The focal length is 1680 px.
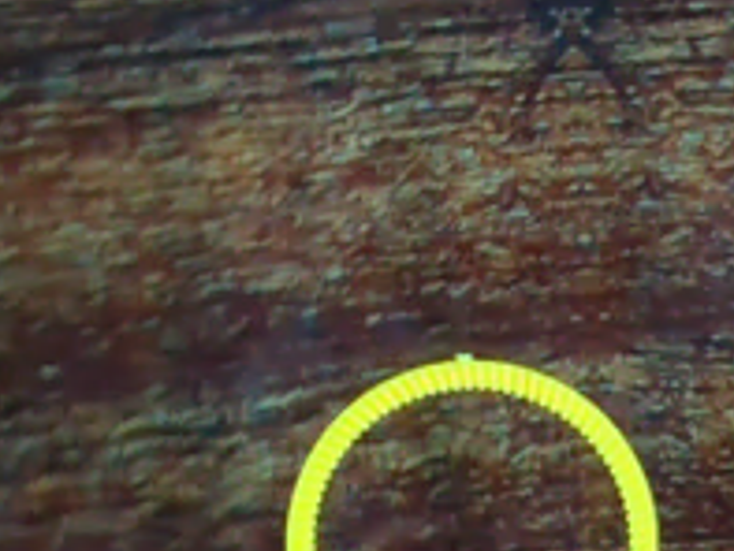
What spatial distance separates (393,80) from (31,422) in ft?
0.284

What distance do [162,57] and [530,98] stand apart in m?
0.064

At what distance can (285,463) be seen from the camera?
0.975 feet

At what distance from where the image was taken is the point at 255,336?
297 mm

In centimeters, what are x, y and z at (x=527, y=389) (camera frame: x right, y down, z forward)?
(2.8, 2.0, 29.6)

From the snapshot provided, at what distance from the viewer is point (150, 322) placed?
0.974 feet

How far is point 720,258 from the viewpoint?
0.976 ft

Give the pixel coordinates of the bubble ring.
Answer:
(467, 545)

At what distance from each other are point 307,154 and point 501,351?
48mm

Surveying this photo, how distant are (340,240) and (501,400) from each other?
40 millimetres

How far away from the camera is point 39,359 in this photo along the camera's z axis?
0.974 feet

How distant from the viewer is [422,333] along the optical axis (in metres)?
0.298

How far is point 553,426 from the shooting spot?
0.298m

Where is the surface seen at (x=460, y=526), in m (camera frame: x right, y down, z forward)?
(0.016, 0.045, 0.298)

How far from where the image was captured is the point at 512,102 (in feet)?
0.976
